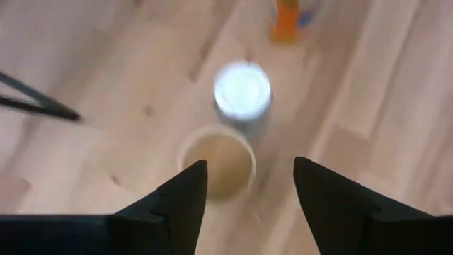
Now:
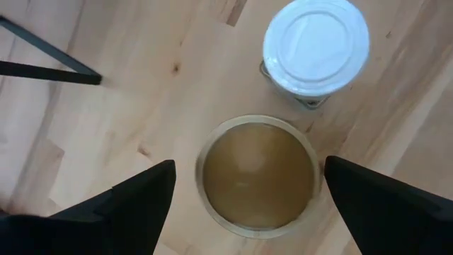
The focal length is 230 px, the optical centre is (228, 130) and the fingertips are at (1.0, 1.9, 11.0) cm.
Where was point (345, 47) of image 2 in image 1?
[259, 92]
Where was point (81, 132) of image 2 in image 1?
[54, 164]
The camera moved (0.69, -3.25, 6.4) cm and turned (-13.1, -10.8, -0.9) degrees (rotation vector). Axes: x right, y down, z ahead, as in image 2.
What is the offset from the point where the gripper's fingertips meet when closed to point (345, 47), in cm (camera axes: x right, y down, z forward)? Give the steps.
Match in image 1: (259, 92)
Lens distortion: small
Without the rotation = (259, 92) rotated by (13.1, 10.8, 0.9) degrees = (310, 32)
Disparity in x = 310 - 345 = -35 px
Pixels from centre = 310 - 228 = 82 px
Depth = (focal length × move right - pixels from centre × move ahead) / disparity = (230 × 0.69 - 82 × 6.4) / (-35) = (158.7 - 524.8) / (-35) = -366.1 / (-35) = 10.5 cm
Right of the camera = (x - centre x) × depth / focal length = (345 - 228) × 10.5 / 230 = 5.3 cm
Down from the camera = (y - centre y) × depth / focal length = (47 - 130) × 10.5 / 230 = -3.8 cm
Offset = (right, down, depth) - fingertips = (5.3, -3.8, 10.5) - (1.0, 1.9, 11.0) = (4.3, -5.7, -0.5) cm
Between the fingers? no
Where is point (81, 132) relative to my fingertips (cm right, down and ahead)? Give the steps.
Match in image 1: (54, 164)
Lens distortion: small
Without the rotation = (54, 164) rotated by (13.1, 10.8, 0.9) degrees = (115, 108)
Disparity in x = 115 - 81 = 34 px
Pixels from centre = 115 - 228 = -113 px
Depth = (focal length × move right - pixels from centre × move ahead) / disparity = (230 × 0.69 - (-113) × 6.4) / 34 = (158.7 - (-723.2)) / 34 = 881.9 / 34 = 25.9 cm
Right of the camera = (x - centre x) × depth / focal length = (81 - 228) × 25.9 / 230 = -16.6 cm
Down from the camera = (y - centre y) × depth / focal length = (132 - 130) × 25.9 / 230 = 0.2 cm
Offset = (right, down, depth) - fingertips = (-16.6, 0.2, 25.9) - (1.0, 1.9, 11.0) = (-17.6, -1.7, 14.9) cm
Between the fingers? no
